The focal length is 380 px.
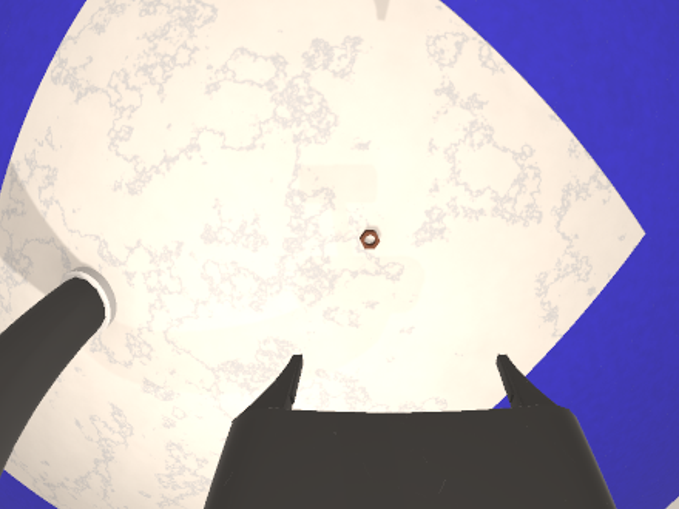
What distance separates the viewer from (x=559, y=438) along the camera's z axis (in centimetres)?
8.9

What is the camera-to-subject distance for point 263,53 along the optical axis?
1.172 feet

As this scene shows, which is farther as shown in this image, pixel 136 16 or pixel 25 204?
pixel 25 204

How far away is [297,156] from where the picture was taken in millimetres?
393

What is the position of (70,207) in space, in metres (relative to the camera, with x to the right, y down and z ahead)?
(-0.347, -0.062, 0.402)

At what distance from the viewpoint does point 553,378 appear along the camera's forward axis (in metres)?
1.501

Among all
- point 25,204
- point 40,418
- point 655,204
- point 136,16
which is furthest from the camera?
point 655,204

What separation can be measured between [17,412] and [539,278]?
58.6cm

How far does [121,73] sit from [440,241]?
424 mm

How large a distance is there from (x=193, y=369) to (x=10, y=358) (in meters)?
0.260

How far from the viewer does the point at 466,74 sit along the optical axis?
1.197 ft

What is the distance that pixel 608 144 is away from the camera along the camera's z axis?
1164 millimetres

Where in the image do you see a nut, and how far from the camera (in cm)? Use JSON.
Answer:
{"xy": [369, 233], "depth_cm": 41.0}

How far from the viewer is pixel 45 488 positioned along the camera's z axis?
0.591 m

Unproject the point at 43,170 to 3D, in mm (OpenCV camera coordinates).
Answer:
(-389, -110, 386)

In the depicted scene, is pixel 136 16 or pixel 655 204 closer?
pixel 136 16

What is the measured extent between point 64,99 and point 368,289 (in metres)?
0.452

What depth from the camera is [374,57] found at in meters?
0.360
